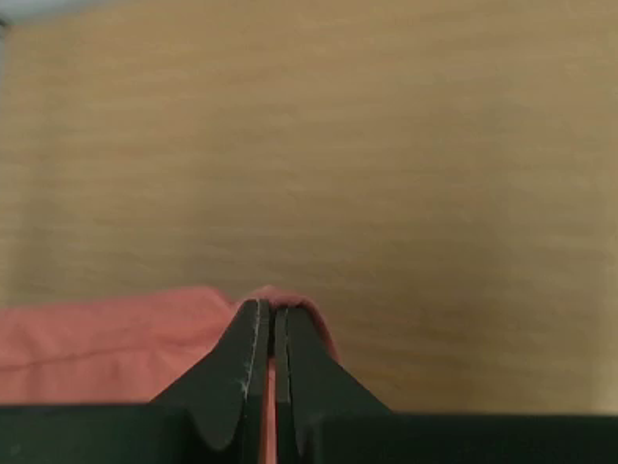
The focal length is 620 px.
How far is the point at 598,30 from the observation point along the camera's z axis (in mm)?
440

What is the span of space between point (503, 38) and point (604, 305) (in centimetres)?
21.0

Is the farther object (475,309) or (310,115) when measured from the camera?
(310,115)

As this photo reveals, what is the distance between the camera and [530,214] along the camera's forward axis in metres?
0.440

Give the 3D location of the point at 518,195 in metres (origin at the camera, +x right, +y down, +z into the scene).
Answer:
(0.149, -0.026, 0.447)

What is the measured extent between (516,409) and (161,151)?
1.358ft

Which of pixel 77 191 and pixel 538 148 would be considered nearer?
pixel 538 148

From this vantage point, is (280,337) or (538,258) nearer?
(280,337)

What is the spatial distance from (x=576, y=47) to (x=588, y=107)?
4.7 centimetres

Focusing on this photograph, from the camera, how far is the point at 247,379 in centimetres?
9.2

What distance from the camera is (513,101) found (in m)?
0.460

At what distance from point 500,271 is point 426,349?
7.9 cm

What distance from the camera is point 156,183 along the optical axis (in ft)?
2.052

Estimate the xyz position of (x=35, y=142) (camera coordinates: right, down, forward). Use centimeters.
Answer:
(-33.5, -11.0, 73.9)

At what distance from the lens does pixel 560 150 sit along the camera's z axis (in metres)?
0.438

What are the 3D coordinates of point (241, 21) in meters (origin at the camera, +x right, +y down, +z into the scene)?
(-0.067, -0.208, 0.608)

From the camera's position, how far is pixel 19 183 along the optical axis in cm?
74.2

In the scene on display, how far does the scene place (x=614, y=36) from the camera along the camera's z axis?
1.424 feet

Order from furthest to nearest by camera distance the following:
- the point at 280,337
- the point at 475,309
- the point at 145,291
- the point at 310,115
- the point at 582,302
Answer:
the point at 145,291 > the point at 310,115 > the point at 475,309 > the point at 582,302 > the point at 280,337

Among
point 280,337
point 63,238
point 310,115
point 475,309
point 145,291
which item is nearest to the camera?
point 280,337

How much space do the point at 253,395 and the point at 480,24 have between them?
46.1 cm

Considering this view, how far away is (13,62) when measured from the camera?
79.8 centimetres

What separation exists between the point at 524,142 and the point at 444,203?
0.236 feet
